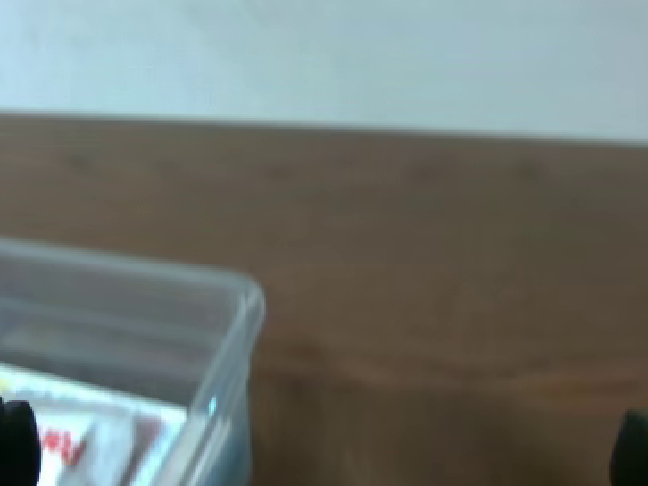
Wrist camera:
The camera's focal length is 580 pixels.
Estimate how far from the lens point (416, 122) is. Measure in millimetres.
576
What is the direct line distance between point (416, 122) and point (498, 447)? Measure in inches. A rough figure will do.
15
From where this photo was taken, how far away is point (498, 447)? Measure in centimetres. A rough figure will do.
28
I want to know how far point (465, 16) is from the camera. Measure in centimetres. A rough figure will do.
52
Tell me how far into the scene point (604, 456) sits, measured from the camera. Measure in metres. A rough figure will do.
0.27
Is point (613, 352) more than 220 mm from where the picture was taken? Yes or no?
Yes.
